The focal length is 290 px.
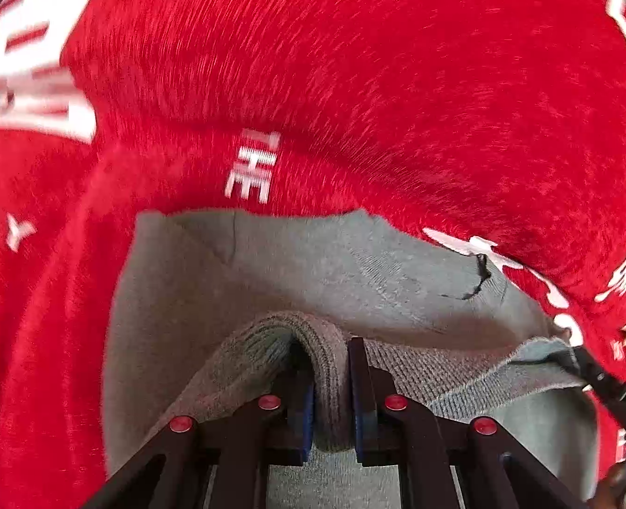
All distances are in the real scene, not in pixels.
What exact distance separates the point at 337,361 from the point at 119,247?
0.494 ft

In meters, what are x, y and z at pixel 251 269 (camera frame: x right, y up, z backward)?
(-0.035, -0.008, -0.162)

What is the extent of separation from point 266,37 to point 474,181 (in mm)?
169

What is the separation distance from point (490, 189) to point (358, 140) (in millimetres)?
107

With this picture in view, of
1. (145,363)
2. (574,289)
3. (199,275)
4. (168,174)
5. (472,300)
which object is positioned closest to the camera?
(145,363)

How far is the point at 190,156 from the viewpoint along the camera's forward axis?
21.2cm

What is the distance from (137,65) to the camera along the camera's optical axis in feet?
0.43

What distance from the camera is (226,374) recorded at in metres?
0.11

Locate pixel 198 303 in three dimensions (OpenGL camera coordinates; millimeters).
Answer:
(-57, -23, -133)

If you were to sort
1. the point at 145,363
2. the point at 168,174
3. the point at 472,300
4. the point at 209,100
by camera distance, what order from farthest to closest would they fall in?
the point at 472,300, the point at 168,174, the point at 209,100, the point at 145,363

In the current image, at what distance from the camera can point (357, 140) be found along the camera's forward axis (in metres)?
0.18

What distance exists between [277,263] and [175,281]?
0.204 ft

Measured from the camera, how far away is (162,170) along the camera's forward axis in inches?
7.80

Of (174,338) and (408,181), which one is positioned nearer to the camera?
(174,338)

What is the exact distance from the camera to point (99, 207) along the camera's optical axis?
0.17m

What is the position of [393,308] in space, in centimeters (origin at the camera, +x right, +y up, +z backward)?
(5.5, -3.6, -18.9)

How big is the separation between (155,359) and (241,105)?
0.498 feet

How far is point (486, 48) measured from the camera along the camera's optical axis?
115 millimetres

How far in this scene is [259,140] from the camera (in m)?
0.21

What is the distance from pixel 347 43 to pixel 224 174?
0.13 m

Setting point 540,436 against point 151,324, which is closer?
point 151,324

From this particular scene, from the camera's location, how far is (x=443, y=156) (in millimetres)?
172

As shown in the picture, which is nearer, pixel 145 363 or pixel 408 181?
pixel 145 363
